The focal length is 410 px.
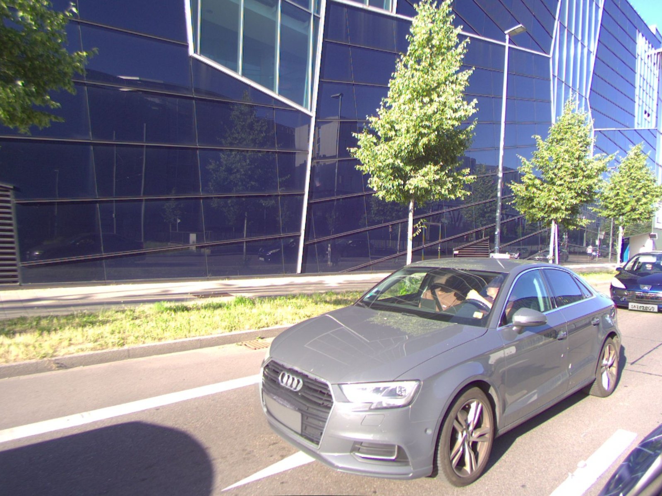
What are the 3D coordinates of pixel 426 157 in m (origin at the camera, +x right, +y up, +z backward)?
(2.58, 2.34, -11.11)

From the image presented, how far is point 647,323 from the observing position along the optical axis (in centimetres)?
853

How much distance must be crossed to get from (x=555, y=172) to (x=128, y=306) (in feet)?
53.6

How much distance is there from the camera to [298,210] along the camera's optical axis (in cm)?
1395

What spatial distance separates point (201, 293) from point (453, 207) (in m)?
14.3

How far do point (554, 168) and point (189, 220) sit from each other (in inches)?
560

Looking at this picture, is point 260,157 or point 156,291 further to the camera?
point 260,157

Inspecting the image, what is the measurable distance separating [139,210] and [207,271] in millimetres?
2502

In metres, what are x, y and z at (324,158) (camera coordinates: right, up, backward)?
(-0.24, 3.08, -14.61)

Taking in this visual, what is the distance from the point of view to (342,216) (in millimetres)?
15339

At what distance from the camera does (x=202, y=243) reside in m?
11.7

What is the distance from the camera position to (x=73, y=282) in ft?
31.4

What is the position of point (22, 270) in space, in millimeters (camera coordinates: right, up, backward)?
(-6877, -479, -8979)

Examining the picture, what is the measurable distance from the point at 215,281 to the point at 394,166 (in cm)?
579

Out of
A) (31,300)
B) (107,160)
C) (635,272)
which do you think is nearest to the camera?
(31,300)

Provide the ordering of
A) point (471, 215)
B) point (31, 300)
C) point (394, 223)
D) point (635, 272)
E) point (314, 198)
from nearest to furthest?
point (31, 300) < point (635, 272) < point (314, 198) < point (394, 223) < point (471, 215)

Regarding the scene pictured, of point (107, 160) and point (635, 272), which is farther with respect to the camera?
point (635, 272)

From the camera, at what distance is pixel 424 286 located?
15.5 feet

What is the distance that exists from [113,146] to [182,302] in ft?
15.8

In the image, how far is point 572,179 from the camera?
700 inches

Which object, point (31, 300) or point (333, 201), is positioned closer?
point (31, 300)

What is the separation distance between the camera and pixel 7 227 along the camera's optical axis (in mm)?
8767

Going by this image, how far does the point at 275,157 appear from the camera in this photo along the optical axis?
13244 millimetres
